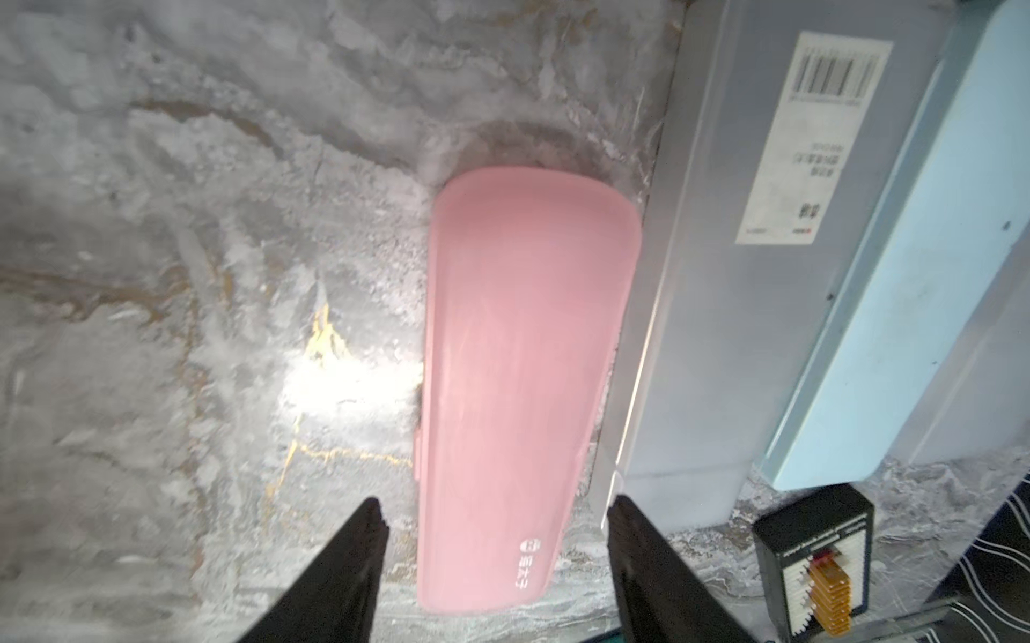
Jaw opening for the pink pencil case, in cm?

7.4

